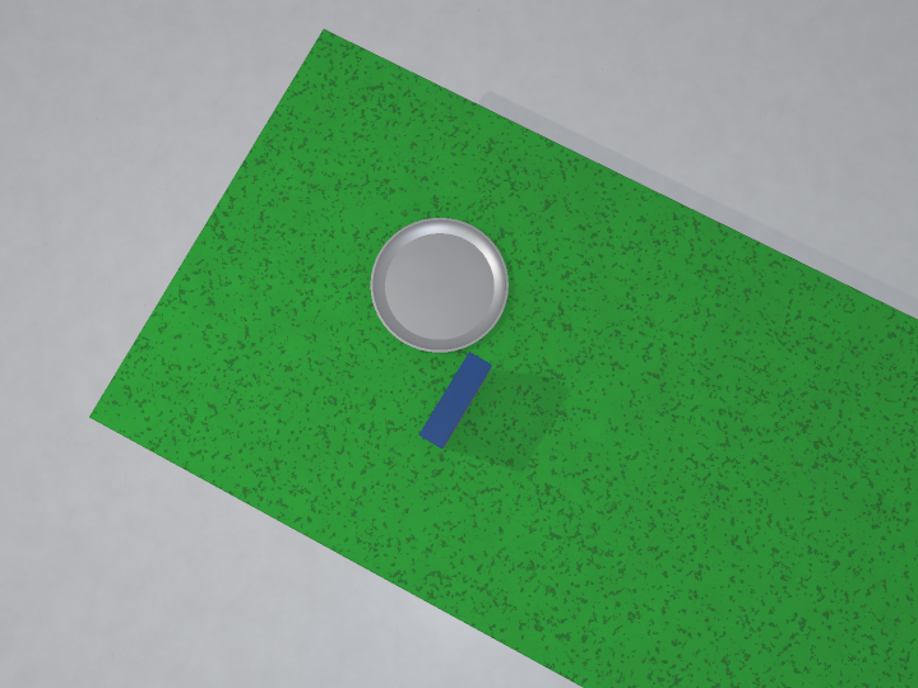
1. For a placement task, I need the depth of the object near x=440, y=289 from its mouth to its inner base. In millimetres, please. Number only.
12
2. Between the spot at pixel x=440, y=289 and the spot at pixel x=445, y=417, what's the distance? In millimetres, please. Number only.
265
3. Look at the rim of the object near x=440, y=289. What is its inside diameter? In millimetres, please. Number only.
214
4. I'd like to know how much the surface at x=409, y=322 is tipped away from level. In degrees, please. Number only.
1
